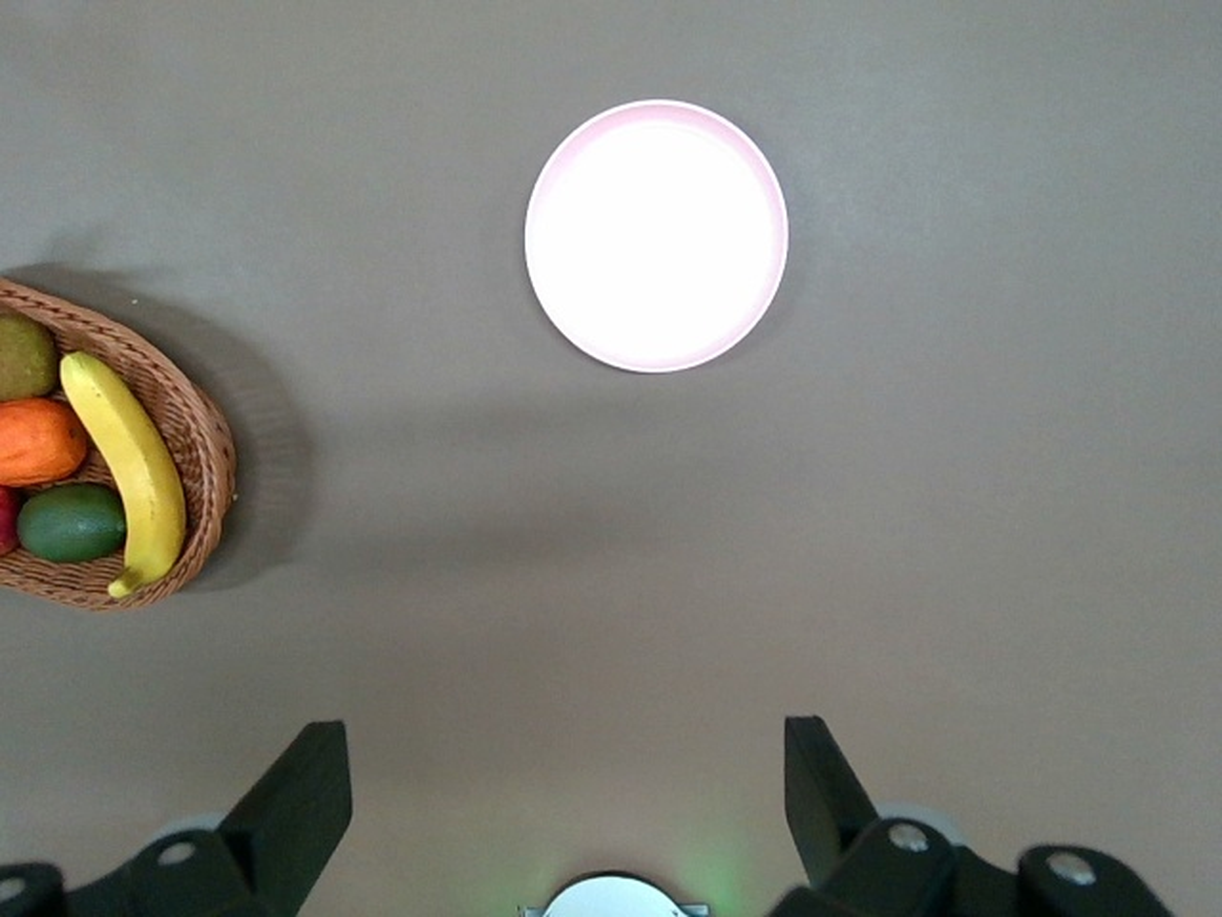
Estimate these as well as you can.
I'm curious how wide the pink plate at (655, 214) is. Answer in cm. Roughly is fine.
Something like 20 cm.
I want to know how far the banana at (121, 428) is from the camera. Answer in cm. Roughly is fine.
Around 58 cm.
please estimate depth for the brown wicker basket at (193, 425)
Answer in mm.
I'd estimate 557 mm.
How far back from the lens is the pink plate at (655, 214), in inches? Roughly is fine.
Its depth is about 22 in.
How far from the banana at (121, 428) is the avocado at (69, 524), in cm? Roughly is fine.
roughly 9 cm
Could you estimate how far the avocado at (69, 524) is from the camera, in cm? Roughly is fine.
That's 59 cm.
